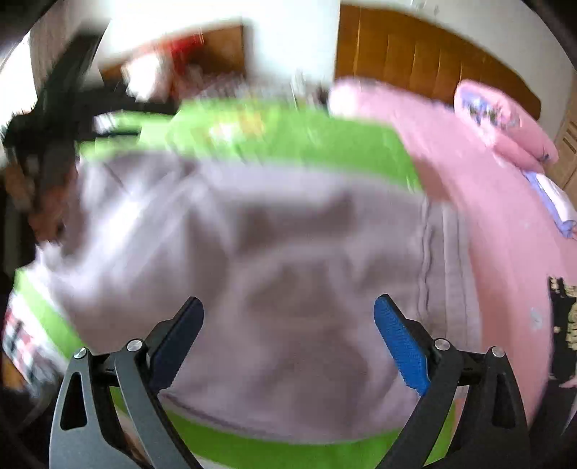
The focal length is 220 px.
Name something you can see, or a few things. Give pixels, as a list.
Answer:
- wooden headboard (433, 61)
- dark garment (563, 318)

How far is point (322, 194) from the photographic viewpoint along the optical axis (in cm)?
21.3

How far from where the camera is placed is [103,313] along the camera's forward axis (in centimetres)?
15.8

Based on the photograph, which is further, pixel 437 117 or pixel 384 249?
pixel 437 117

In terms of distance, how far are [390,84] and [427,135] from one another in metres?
0.725

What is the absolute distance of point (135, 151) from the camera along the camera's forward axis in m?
0.263

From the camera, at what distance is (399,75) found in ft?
3.282

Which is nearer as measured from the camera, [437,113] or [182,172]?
[182,172]

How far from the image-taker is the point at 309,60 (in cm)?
118.5

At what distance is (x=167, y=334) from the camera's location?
0.234 feet

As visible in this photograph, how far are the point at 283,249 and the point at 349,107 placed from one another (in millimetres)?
876

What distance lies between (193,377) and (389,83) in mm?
1620

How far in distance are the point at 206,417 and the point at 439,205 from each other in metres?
0.288

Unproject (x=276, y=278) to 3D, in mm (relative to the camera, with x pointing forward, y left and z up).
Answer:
(184, 10, -31)

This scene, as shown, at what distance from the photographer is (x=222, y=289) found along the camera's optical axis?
0.179 meters

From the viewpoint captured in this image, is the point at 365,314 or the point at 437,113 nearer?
the point at 365,314

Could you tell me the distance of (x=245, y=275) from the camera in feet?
0.608

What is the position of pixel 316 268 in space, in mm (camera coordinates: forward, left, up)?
(186, -24, -23)
